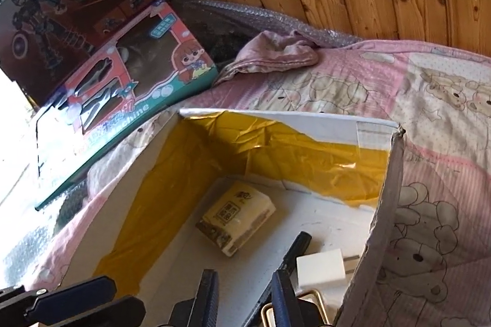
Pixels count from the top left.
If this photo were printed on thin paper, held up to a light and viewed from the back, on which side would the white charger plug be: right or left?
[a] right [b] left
b
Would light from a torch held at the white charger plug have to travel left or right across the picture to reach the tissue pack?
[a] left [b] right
a
